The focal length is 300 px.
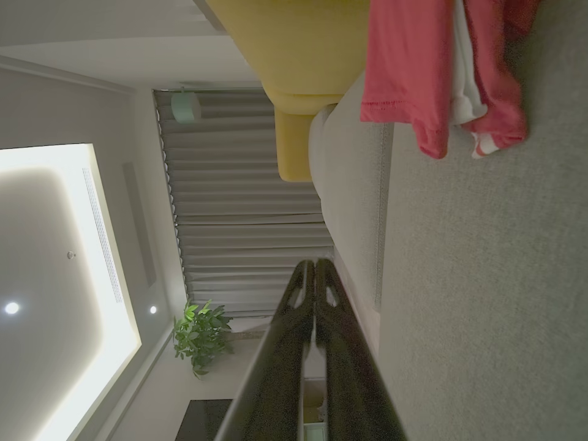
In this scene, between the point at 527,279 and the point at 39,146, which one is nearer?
the point at 527,279

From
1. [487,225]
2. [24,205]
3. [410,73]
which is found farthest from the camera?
[24,205]

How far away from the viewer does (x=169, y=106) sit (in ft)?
11.746

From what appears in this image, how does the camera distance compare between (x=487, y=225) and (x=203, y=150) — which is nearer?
(x=487, y=225)

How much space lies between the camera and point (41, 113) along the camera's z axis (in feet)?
7.669

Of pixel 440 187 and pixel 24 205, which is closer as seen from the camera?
pixel 440 187

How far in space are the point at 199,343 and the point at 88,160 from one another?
2111 mm

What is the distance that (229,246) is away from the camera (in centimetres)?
402.7

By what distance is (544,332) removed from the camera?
128 millimetres

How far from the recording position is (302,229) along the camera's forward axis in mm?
3942

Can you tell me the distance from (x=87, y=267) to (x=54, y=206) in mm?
637

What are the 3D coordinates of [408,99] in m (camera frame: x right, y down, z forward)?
(0.085, -0.090, 0.226)

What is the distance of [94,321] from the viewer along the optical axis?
284.5cm

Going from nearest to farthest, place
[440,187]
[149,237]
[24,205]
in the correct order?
[440,187] → [24,205] → [149,237]

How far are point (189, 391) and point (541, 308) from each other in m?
3.536

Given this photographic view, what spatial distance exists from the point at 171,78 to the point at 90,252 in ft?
5.812

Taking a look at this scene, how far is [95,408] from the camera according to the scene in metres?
2.562

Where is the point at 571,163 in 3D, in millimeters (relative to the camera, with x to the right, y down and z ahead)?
(116, -24, 119)

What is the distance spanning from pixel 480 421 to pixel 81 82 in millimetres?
3327

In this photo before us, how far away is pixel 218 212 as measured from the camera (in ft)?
12.796

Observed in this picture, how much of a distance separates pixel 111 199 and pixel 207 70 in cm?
163.6

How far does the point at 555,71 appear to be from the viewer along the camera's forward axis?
12.7cm

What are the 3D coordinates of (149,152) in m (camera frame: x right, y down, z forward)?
(-1.665, -0.774, 3.636)
